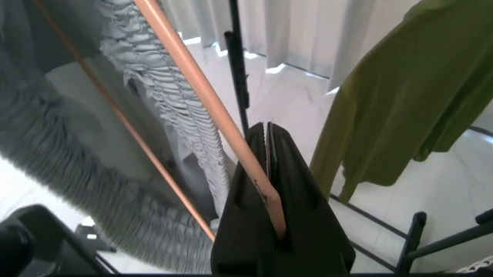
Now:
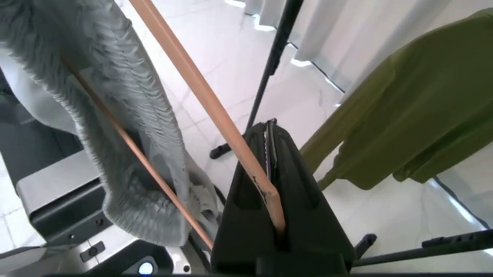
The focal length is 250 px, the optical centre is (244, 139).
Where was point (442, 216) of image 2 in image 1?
[486, 160]
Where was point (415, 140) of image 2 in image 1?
[417, 125]
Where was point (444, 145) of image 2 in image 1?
[450, 113]
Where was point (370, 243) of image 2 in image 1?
[423, 223]
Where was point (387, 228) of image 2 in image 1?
[433, 198]
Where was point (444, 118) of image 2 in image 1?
[436, 96]
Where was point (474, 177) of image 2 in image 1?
out of view
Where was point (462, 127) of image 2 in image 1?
[461, 91]
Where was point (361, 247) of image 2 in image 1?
[415, 230]
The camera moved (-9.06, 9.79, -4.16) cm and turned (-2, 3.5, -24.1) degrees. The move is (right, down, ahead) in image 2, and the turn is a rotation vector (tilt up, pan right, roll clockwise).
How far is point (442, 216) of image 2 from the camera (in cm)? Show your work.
Same point in image 1: (486, 160)
Lens distortion: small
With the camera's turn undone = (486, 160) rotated by (2, -3.5, 24.1) degrees = (431, 239)
Parallax in y = 239 - 216 = 23 px
Pixels from centre = 239 - 139 = 100 px
Depth = (focal length * move down - pixels from centre * move ahead) / parallax = (250 * 9.79 - 100 * (-4.16)) / 23 = (2447.5 - (-416)) / 23 = 2863.5 / 23 = 124.5 cm
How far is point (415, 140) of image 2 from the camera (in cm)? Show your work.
Same point in image 1: (417, 125)
Lens distortion: small
With the camera's turn undone = (417, 125) rotated by (2, -3.5, 24.1) degrees = (388, 183)
Parallax in y = 183 - 140 = 43 px
Pixels from centre = 183 - 139 = 44 px
Depth = (focal length * move down - pixels from centre * move ahead) / parallax = (250 * 9.79 - 44 * (-4.16)) / 43 = (2447.5 - (-183.04)) / 43 = 2630.54 / 43 = 61.2 cm
